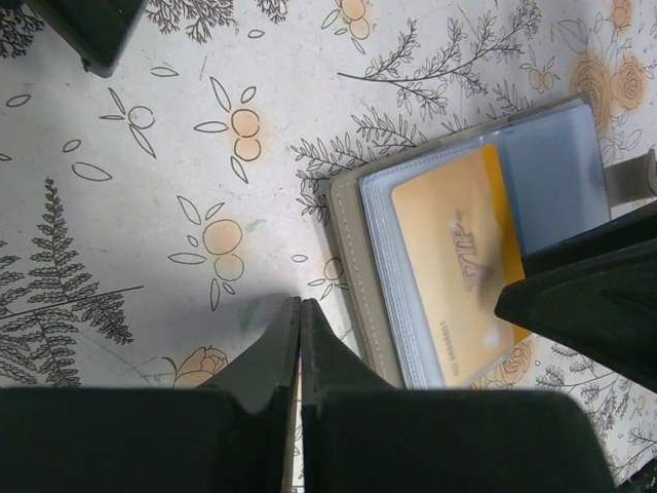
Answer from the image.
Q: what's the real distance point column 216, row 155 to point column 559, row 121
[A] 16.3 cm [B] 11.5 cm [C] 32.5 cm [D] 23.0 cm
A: A
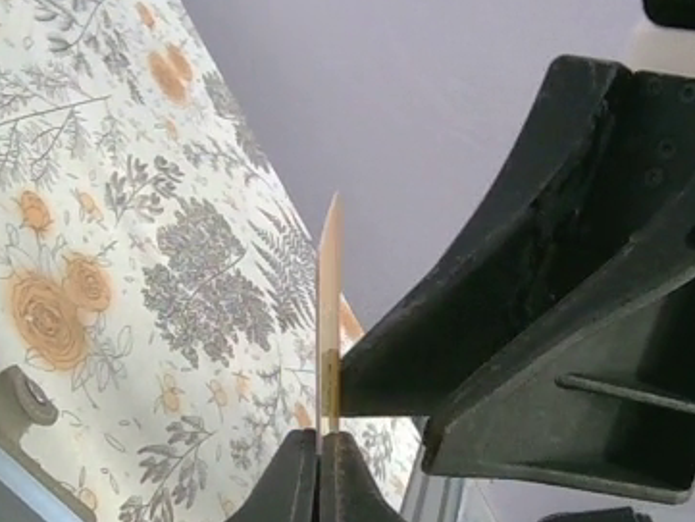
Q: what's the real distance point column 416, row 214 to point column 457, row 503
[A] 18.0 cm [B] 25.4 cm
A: B
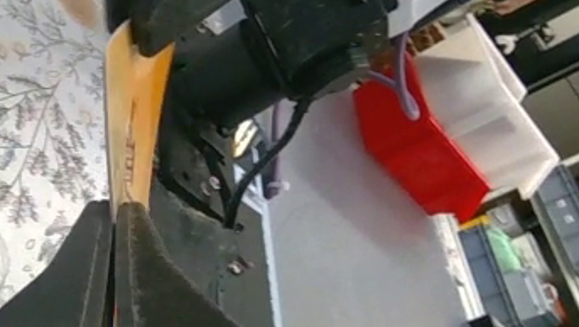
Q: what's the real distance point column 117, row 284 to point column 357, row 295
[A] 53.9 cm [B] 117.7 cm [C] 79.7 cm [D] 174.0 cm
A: A
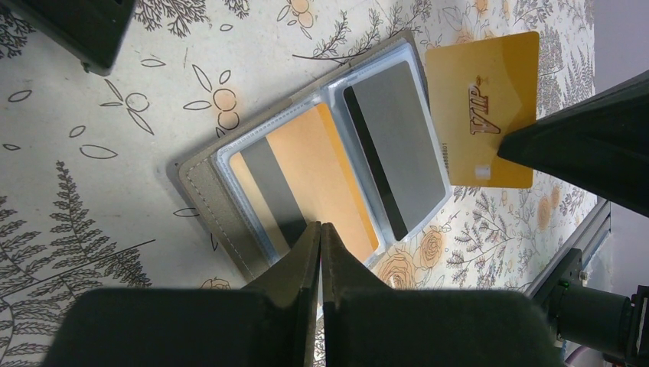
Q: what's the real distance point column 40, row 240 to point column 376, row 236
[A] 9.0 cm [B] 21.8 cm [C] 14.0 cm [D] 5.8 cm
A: C
